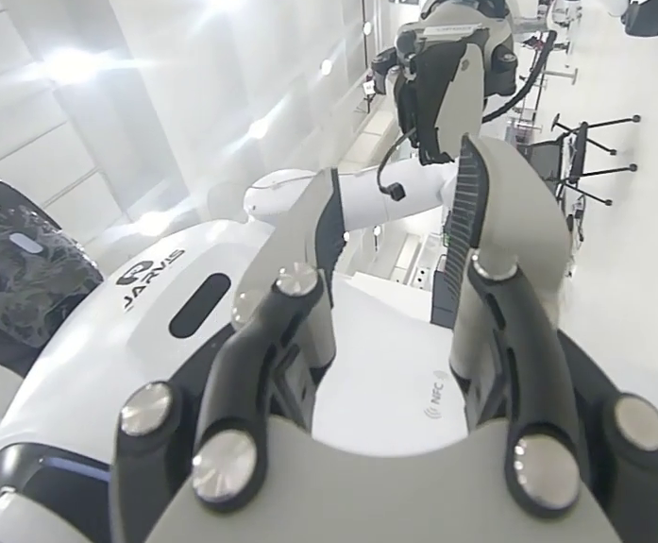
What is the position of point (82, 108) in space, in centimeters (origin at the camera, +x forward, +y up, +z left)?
(398.7, 154.8, 224.6)

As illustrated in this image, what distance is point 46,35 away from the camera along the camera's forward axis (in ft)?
11.603

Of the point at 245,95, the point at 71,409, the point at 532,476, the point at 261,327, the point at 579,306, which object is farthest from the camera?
the point at 245,95

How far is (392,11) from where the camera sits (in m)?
7.139

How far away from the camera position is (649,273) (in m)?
2.402

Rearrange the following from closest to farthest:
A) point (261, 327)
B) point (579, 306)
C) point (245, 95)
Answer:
point (261, 327) < point (579, 306) < point (245, 95)

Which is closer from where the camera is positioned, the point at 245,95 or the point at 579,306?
the point at 579,306

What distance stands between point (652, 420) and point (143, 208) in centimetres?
535.0

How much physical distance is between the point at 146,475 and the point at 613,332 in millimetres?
3397

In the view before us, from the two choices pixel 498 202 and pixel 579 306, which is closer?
pixel 498 202

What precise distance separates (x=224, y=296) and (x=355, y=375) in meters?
0.152

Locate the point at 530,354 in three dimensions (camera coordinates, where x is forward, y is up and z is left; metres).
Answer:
(0.081, -0.015, -0.039)

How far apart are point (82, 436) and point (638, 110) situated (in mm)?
3898

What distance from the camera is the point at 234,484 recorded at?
7.5 centimetres

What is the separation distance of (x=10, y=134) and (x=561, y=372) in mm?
4477

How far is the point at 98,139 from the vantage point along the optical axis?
4239 mm

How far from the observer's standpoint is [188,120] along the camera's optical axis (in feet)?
15.746

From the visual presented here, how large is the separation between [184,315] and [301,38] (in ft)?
21.449

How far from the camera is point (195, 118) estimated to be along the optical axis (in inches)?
192.27

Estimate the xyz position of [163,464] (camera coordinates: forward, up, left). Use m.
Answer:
(0.087, -0.031, 0.027)

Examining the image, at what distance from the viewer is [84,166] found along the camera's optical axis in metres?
4.242

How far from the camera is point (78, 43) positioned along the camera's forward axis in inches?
146.69

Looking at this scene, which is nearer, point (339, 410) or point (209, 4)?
point (339, 410)
